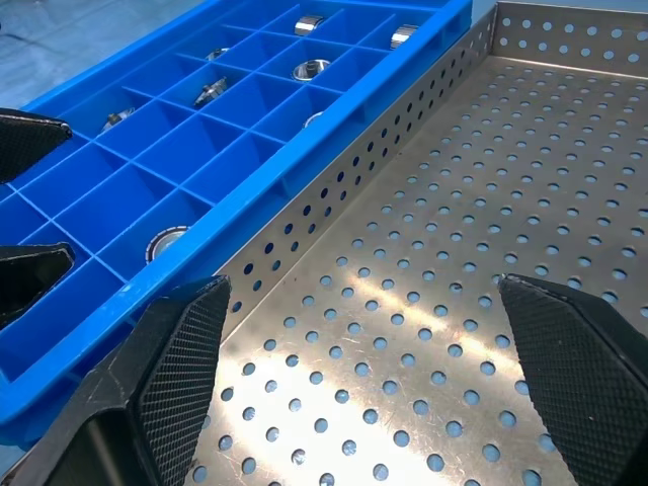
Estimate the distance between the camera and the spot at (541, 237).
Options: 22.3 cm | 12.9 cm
22.3 cm
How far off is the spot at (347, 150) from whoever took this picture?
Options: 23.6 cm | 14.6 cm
23.6 cm
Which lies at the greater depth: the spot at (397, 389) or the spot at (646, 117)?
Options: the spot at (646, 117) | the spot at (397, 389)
the spot at (646, 117)
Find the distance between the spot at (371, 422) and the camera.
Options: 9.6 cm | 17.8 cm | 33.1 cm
17.8 cm
